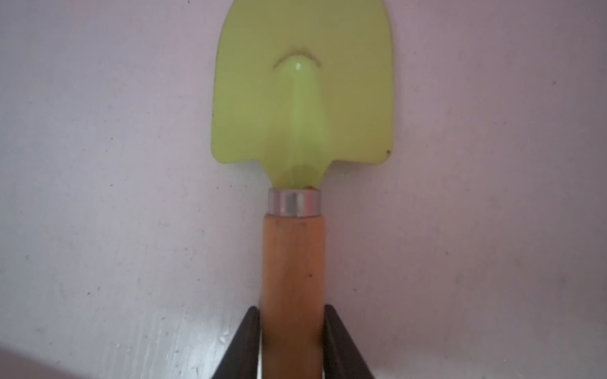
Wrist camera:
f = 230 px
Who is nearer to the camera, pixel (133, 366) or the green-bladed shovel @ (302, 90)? green-bladed shovel @ (302, 90)
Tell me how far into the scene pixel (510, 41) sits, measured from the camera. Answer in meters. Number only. 0.097
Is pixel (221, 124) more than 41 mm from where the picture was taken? yes
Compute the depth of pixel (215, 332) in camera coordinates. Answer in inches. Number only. 3.9
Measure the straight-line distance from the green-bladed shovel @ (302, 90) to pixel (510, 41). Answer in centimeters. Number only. 8.8
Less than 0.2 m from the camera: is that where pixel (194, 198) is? yes
